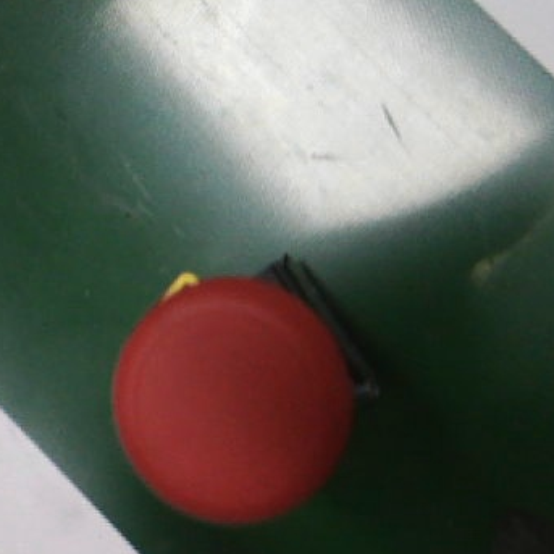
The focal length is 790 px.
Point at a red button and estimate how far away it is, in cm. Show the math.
Location: (231, 394)
Opposite edges: (146, 314), (319, 487)
Apparent span = √((319 − 146)² + (487 − 314)²) = 245 px
True span ≈ 3.8 cm
Distance = focal length × true span / apparent span = 790 × 3.8 / 245 = 12.3 cm
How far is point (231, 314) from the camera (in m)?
0.120
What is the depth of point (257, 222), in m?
0.180
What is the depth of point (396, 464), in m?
0.182
